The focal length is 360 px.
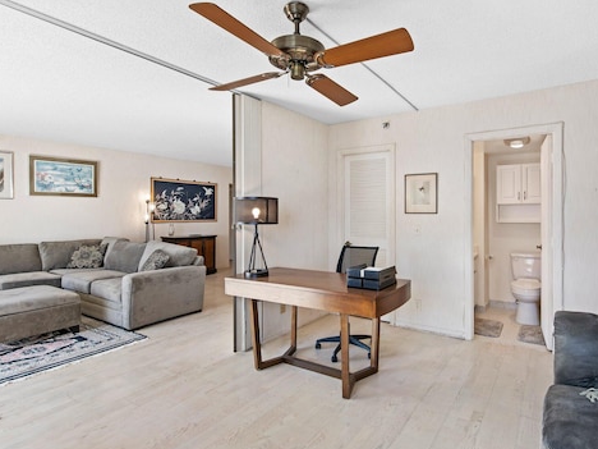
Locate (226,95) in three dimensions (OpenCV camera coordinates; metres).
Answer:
(-0.67, -1.25, 3.52)

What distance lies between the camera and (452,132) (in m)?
3.43

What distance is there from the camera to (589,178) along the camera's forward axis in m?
2.71

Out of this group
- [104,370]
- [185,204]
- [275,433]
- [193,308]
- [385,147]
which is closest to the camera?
[275,433]

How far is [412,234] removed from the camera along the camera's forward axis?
3.75m

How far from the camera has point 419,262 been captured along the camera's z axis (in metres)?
3.70

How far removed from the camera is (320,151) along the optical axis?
14.0ft

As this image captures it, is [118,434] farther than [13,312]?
No

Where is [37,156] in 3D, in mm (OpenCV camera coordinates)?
(-3748, -993, 5653)

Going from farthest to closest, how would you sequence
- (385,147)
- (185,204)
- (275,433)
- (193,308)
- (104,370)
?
(185,204) > (193,308) > (385,147) > (104,370) > (275,433)

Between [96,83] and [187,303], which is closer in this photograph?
[96,83]

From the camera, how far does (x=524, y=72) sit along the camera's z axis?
8.49 feet

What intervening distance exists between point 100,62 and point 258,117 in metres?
1.30

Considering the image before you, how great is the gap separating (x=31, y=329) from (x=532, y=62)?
16.0ft

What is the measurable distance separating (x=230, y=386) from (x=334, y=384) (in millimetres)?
749

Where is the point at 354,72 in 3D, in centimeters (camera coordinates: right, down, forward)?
(45, -119, 273)

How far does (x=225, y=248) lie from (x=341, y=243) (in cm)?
442

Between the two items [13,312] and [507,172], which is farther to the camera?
[507,172]

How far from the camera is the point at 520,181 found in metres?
4.27

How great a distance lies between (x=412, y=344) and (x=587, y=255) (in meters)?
1.70

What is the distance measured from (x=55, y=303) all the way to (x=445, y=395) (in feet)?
12.1

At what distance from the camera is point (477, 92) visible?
121 inches

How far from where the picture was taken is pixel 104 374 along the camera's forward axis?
301 centimetres
